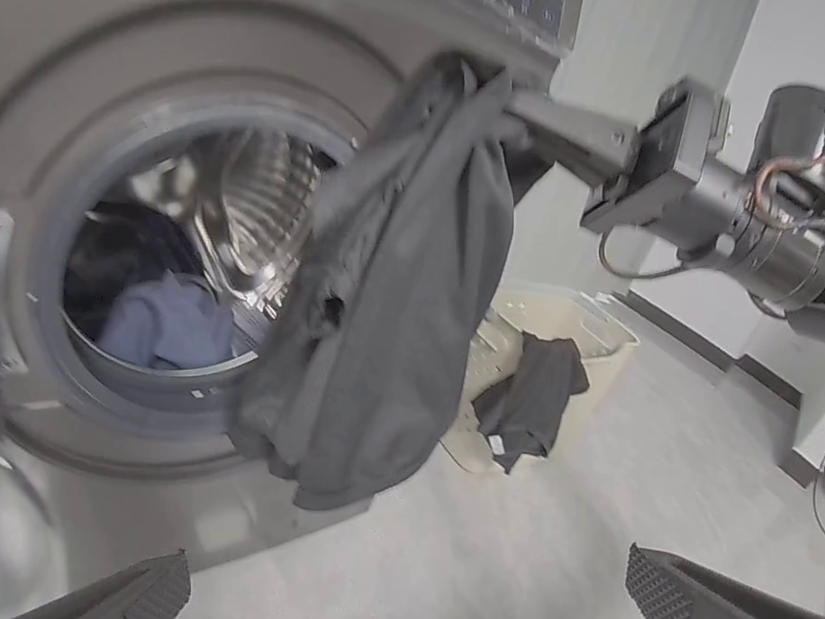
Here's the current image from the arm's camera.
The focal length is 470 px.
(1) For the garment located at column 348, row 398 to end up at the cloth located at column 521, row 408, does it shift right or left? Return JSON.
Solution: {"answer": "right"}
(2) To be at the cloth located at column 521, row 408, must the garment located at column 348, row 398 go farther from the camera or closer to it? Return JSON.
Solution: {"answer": "farther"}
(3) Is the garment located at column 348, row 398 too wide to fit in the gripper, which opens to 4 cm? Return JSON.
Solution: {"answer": true}
